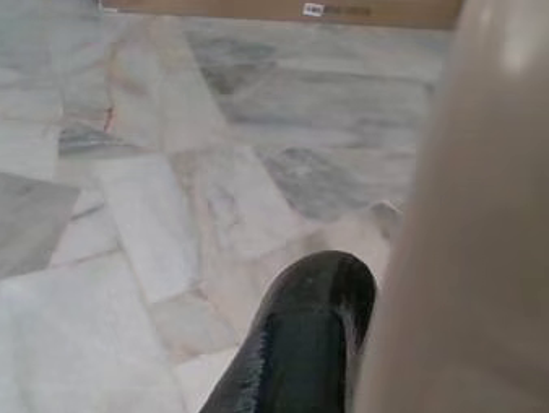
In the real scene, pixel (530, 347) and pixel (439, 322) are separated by 1 centimetre, point to point.
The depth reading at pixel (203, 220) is 113 centimetres.
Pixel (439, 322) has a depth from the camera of 7 centimetres.
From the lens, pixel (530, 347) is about 6 centimetres away.
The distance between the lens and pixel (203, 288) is 102 centimetres.
